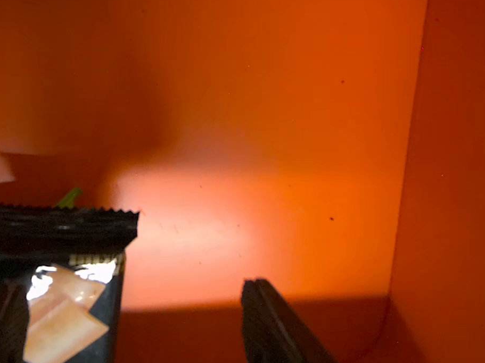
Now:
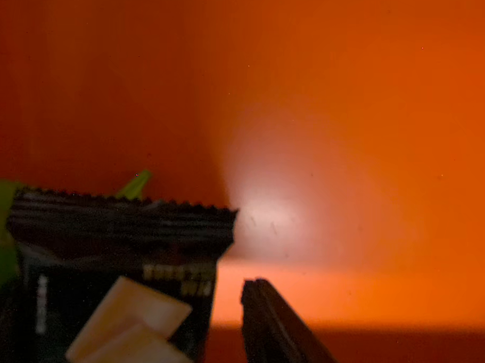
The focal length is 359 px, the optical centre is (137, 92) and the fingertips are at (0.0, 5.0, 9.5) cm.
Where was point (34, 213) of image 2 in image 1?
out of view
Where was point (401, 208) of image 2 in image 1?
[265, 209]
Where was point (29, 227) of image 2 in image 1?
out of view
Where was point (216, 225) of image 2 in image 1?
[124, 224]
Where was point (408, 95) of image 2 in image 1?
[262, 127]
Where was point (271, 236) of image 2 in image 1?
[173, 234]
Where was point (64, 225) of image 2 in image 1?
[11, 229]
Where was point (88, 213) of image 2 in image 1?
[30, 219]
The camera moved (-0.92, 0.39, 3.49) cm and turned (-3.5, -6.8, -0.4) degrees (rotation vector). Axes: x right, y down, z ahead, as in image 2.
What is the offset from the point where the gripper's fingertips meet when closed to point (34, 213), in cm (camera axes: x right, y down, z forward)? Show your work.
Same point in image 1: out of view, so can't triangulate
Estimated depth ≈ 7.7 cm
Right of the camera = (x − centre x) × depth ÷ focal length = (34 − 137) × 7.7 ÷ 359 = -2.2 cm
Down from the camera = (y − centre y) × depth ÷ focal length = (213 − 92) × 7.7 ÷ 359 = 2.6 cm
From the fingertips = (right, down, depth) − fingertips = (-2.2, 2.6, 7.7) − (0.0, 5.0, 9.5) = (-2.2, -2.4, -1.8) cm
Between the fingers? no
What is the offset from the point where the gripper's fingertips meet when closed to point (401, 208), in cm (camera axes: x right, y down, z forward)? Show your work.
Same point in image 1: (265, 209)
Lens distortion: small
Corrected for the turn = (265, 209) rotated by (3.5, 6.8, 0.4) degrees = (312, 192)
Shift in x = 312 − 401 = -89 px
Pixels from centre = 312 − 137 = 175 px
Depth = (focal length × move right − pixels from centre × move ahead) ÷ shift = (359 × (-0.92) − 175 × 3.49) ÷ (-89) = (-330.28 − 610.75) ÷ (-89) = -941.03 ÷ (-89) = 10.6 cm
Right of the camera ≈ 7.8 cm
Down from the camera ≈ 3.2 cm
From the fingertips = (right, down, depth) − fingertips = (7.8, 3.2, 10.6) − (0.0, 5.0, 9.5) = (7.8, -1.8, 1.1) cm
Between the fingers? no
